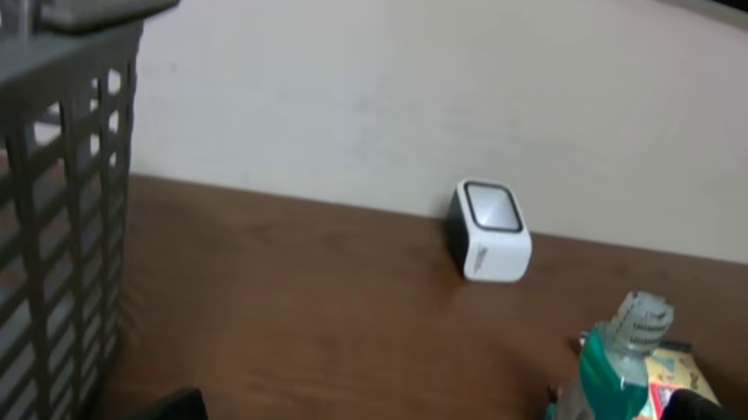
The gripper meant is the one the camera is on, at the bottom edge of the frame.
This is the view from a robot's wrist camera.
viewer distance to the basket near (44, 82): 15.7 centimetres
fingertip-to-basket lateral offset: 12.9 centimetres left
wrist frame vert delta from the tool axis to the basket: 5.2 centimetres up
